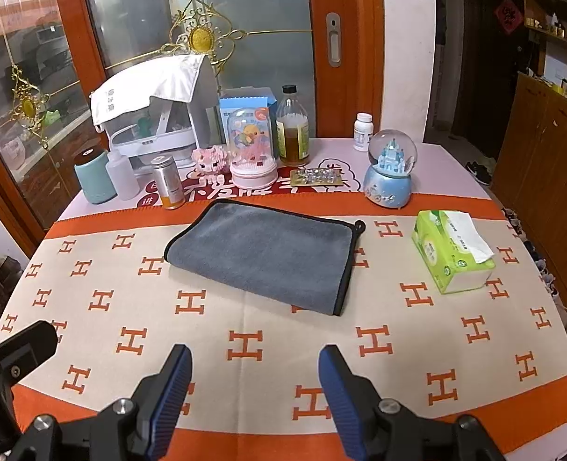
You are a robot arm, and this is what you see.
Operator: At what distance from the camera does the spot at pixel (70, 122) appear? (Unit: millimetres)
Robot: 787 millimetres
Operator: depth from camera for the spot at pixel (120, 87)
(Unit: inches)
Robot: 22.2 inches
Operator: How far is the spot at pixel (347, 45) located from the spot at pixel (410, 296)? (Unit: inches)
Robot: 26.5 inches
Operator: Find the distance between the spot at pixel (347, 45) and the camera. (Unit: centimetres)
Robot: 66.8 centimetres
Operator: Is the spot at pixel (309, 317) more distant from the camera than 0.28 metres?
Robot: yes
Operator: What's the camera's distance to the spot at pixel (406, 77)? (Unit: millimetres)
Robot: 706 millimetres
